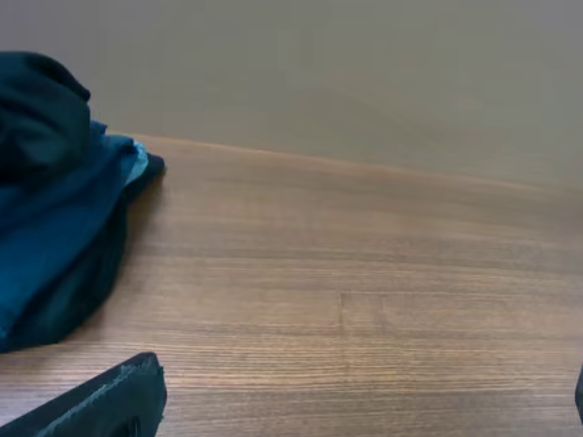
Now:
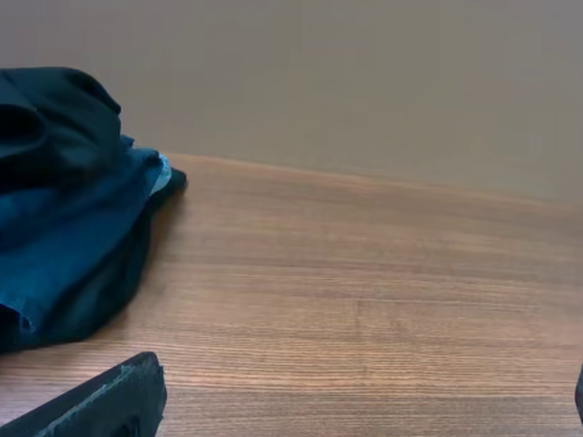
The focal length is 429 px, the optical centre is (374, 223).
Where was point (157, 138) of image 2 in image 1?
[132, 121]
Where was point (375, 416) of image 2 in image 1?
[357, 414]
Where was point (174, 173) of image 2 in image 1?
[151, 159]
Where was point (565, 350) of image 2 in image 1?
[546, 341]
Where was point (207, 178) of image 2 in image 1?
[186, 163]
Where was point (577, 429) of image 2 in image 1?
[555, 422]
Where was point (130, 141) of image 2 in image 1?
[103, 128]
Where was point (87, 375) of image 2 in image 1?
[63, 379]
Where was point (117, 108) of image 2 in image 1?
[86, 95]
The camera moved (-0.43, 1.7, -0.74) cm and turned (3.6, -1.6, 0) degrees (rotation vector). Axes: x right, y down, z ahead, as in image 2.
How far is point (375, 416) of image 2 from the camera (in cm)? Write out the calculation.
In image 1: (357, 414)
Lens distortion: small
With the camera's turn undone = (357, 414) rotated by (-3.6, 1.6, 0) degrees = (369, 447)
Disparity in y = 447 - 416 = 31 px
Pixels from centre = 447 - 223 = 224 px
Depth = (focal length · move down - pixels from centre · move ahead) / disparity = (429 · 1.7 - 224 · (-0.74)) / 31 = (729.3 - (-165.76)) / 31 = 895.06 / 31 = 28.9 cm
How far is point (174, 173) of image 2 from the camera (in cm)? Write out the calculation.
In image 1: (151, 159)
Lens distortion: small
With the camera's turn undone = (151, 159) rotated by (-3.6, 1.6, 0) degrees = (168, 187)
Disparity in y = 187 - 173 = 14 px
Pixels from centre = 187 - 223 = -36 px
Depth = (focal length · move down - pixels from centre · move ahead) / disparity = (429 · 1.7 - (-36) · (-0.74)) / 14 = (729.3 - 26.64) / 14 = 702.66 / 14 = 50.2 cm
